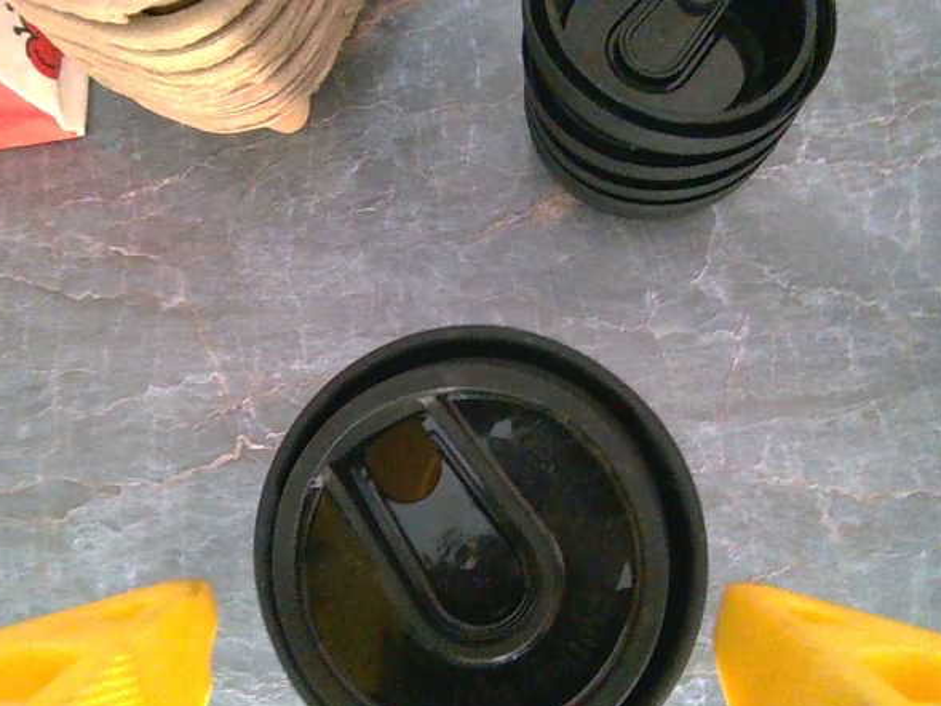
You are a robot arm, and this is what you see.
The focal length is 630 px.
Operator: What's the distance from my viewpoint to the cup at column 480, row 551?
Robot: about 115 millimetres
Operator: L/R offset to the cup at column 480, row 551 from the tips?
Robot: right by 2 millimetres
